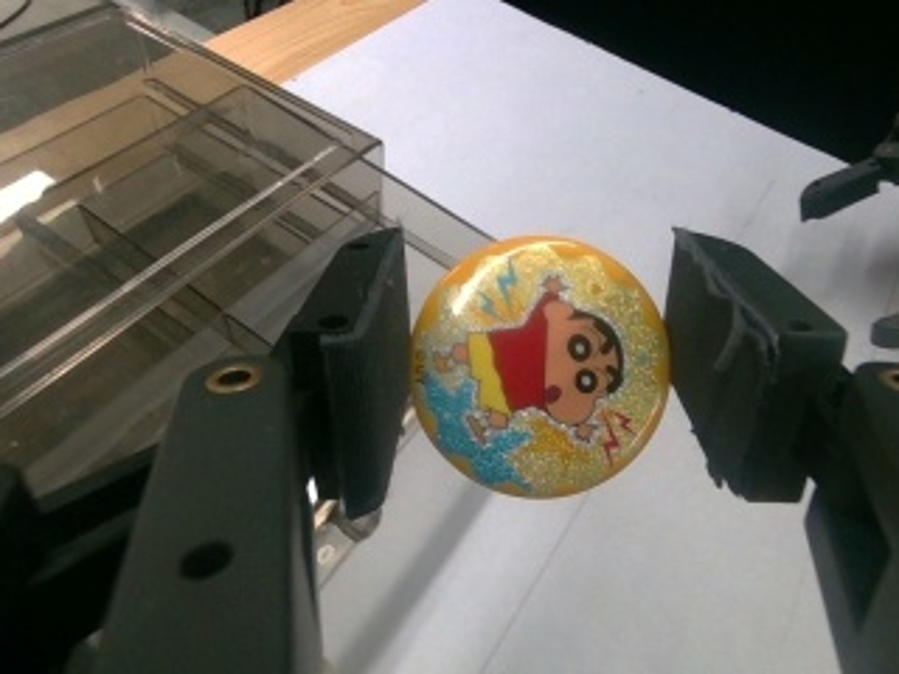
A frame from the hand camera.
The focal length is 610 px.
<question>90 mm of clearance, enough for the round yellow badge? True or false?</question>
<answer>True.</answer>
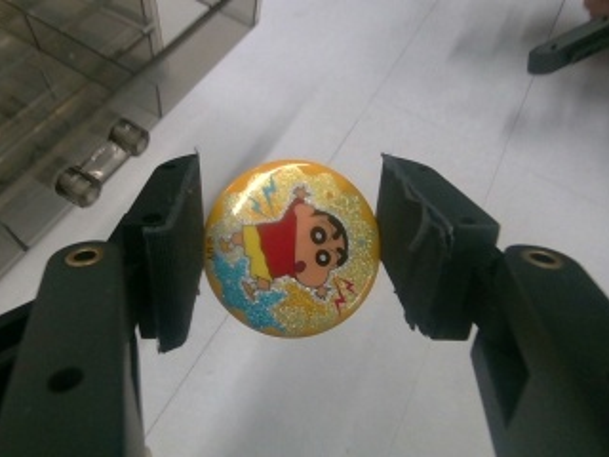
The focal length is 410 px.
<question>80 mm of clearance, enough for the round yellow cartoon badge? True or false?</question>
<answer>True.</answer>
